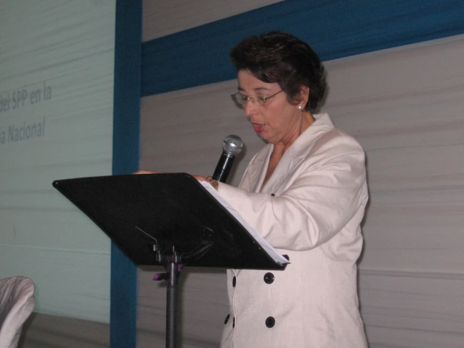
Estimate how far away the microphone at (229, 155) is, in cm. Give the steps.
Edge pixels: (236, 134), (221, 182)
Physical span across the view ≈ 13.5 cm
Apparent span = √((236 - 221)² + (182 - 134)²) = 50 px
Focal length ≈ 580 px
Distance from the camera = focal length × physical span / apparent span = 580 × 13.5 / 50 = 156.6 cm
